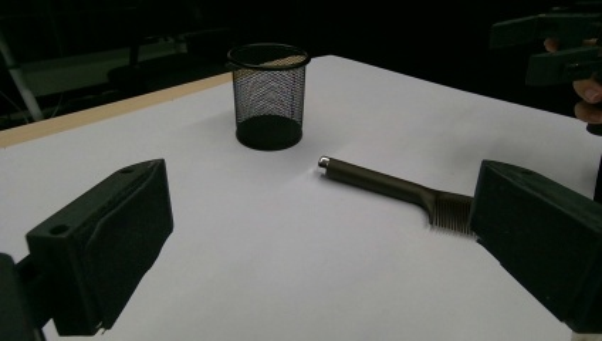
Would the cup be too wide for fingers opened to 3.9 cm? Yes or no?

yes

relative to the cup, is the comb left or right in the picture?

right

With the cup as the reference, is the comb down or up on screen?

down

